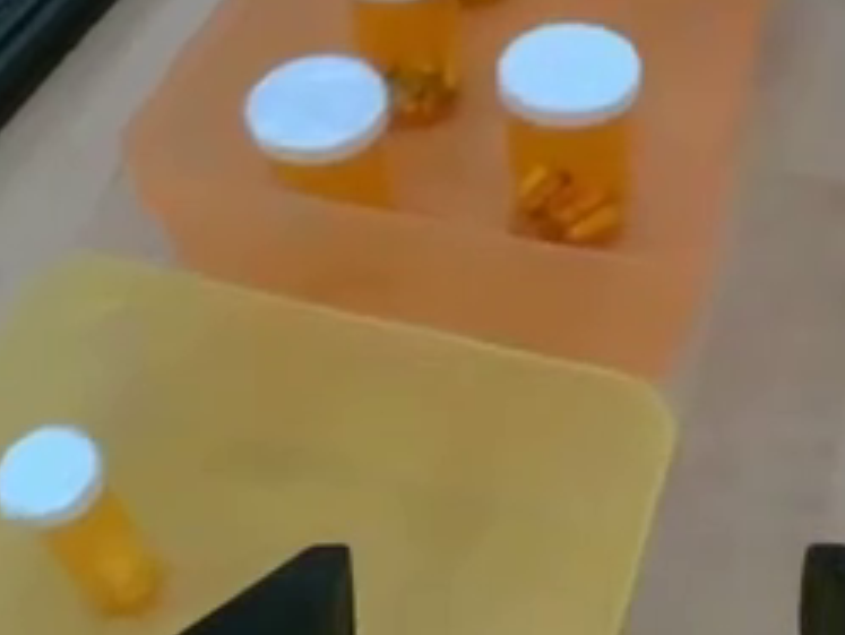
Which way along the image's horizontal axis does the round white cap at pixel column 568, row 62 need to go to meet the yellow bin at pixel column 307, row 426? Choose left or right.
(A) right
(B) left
(B) left
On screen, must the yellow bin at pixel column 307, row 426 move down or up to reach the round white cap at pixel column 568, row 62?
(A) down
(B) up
(B) up
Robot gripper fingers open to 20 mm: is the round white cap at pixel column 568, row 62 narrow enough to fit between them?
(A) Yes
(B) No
(B) No
